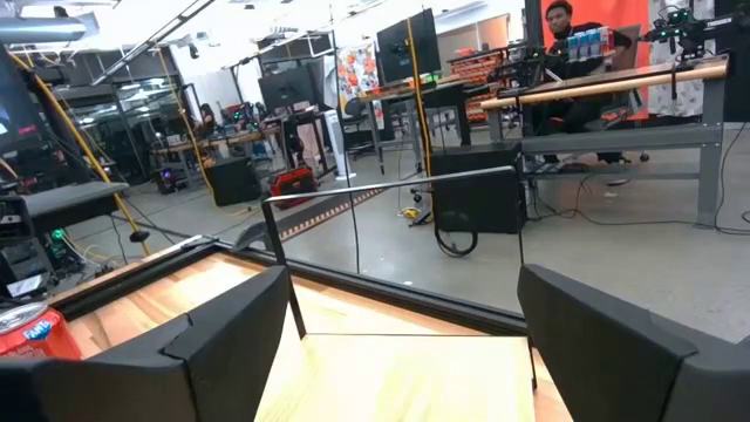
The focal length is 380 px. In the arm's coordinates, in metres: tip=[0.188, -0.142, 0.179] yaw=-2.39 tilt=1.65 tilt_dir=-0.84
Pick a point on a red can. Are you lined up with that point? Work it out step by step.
Red can: pixel (35, 334)
Going straight down, the gripper lands: below the image
Gap right in the image ≈ -0.333 m
Gap up in the image ≈ 0.191 m
Image right, in the arm's axes = (cos(yaw), sin(yaw)) = (cos(-2.39), sin(-2.39)) = (-0.731, -0.683)
Image up, in the arm's axes = (-sin(yaw), cos(yaw)) = (0.683, -0.731)
Move = gap right · image right + gap up · image up = -0.333 · (-0.731, -0.683) + 0.191 · (0.683, -0.731) = (0.374, 0.088) m
Goal = tip + move = (0.188, -0.142) + (0.374, 0.088) = (0.562, -0.054) m
Length of the move = √(0.374² + 0.088²) = 0.384 m
Lined up (within 0.02 m)? 0.384 ≥ 0.02, so no
